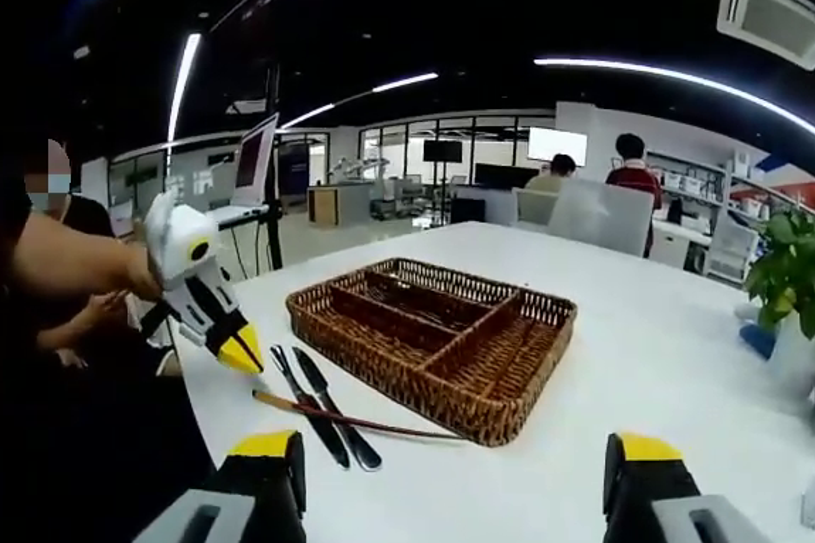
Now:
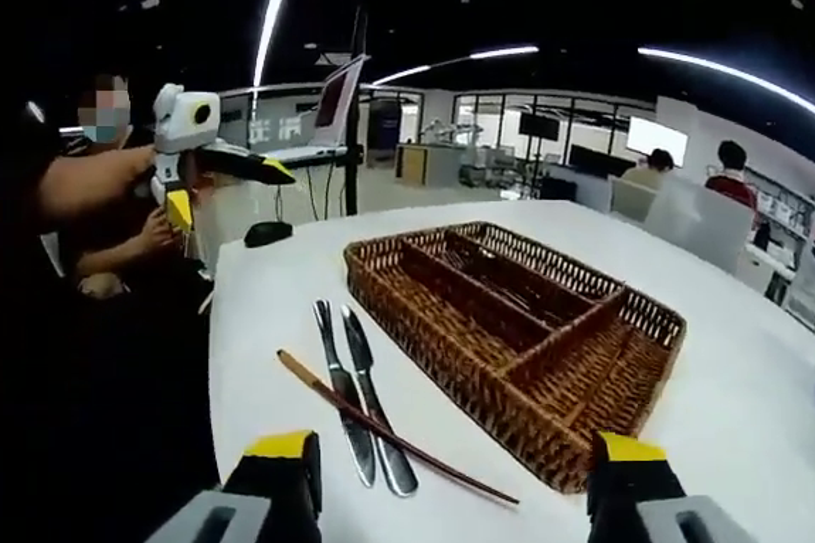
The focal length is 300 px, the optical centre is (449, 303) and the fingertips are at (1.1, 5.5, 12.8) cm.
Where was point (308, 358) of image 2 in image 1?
[278, 391]
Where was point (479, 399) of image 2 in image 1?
[411, 392]
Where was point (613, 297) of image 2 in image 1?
[509, 299]
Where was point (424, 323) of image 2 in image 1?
[360, 345]
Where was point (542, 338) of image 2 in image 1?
[450, 340]
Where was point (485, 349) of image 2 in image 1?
[410, 358]
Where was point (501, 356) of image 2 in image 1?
[422, 360]
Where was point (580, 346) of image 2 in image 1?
[487, 342]
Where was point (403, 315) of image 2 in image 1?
[343, 344]
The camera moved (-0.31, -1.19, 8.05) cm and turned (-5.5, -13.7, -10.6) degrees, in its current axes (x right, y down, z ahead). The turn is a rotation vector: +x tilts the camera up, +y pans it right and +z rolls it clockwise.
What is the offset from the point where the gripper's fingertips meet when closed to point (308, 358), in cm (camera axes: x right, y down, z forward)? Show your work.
In image 1: (278, 391)
Lens distortion: too large to triangulate
Estimated depth ≈ 25.0 cm
Right of the camera ≈ -13.0 cm
Down from the camera ≈ 5.1 cm
Offset = (right, down, depth) - fingertips = (-13.0, 5.1, 25.0) - (1.1, 5.5, 12.8) = (-14.1, -0.4, 12.2) cm
Between the fingers? no
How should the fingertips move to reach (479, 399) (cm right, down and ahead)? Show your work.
In image 1: (411, 392)
Lens distortion: small
Without the rotation = (411, 392) rotated by (5.5, 13.7, 10.6) degrees = (470, 359)
Parallax in y = 359 - 399 = -40 px
Pixels from centre = 359 - 303 = 56 px
Depth = (focal length · move down - pixels from centre · move ahead) / parallax = (300 · (-1.19) - 56 · 8.05) / (-40) = (-357 - 450.8) / (-40) = -807.8 / (-40) = 20.2 cm
Right of the camera ≈ 2.1 cm
Down from the camera ≈ 6.7 cm
Offset = (right, down, depth) - fingertips = (2.1, 6.7, 20.2) - (1.1, 5.5, 12.8) = (1.0, 1.2, 7.4) cm
Between the fingers? no
